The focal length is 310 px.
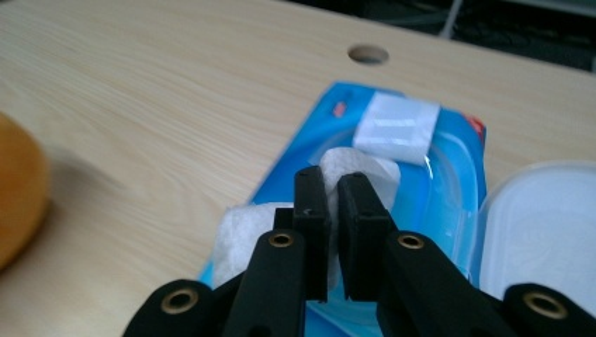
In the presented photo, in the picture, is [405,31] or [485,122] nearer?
[485,122]

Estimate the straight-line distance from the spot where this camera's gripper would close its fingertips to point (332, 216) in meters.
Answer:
0.02

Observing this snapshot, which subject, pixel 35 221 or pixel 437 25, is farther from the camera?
pixel 437 25

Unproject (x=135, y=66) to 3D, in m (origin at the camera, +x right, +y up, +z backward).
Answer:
(-0.190, 0.119, -0.356)

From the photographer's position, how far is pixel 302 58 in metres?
0.36

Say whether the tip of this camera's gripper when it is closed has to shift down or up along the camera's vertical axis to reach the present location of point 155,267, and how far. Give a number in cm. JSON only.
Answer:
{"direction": "down", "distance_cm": 5.8}

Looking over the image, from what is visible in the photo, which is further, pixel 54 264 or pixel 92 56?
pixel 92 56

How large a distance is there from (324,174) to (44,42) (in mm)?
478

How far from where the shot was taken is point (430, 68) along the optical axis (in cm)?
34.9

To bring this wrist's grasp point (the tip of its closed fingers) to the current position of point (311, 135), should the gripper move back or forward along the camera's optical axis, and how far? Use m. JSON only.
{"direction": "forward", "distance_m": 0.072}

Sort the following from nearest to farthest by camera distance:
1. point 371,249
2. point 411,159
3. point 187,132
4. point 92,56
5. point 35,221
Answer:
point 371,249, point 411,159, point 35,221, point 187,132, point 92,56

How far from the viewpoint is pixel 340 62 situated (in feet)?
1.18

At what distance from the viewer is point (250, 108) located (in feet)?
0.99

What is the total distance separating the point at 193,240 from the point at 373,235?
16.8cm

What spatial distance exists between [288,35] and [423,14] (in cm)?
191.6

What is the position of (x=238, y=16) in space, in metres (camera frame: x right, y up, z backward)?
(-0.086, 0.222, -0.443)

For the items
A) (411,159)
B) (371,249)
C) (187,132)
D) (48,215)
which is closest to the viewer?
(371,249)

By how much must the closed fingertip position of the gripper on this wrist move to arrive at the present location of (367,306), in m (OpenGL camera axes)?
(0.019, -0.049, -0.010)

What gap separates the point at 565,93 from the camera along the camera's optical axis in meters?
0.31

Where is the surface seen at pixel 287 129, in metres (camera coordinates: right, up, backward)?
(-0.009, 0.036, -0.282)

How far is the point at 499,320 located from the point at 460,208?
0.364 ft

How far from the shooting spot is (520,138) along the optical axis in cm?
27.2

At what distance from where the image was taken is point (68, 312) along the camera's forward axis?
0.594 feet

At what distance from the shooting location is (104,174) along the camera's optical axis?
0.819ft

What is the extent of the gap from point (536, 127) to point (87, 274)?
38.3 centimetres

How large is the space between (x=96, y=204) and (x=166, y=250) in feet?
0.25

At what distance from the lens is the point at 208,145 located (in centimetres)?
27.1
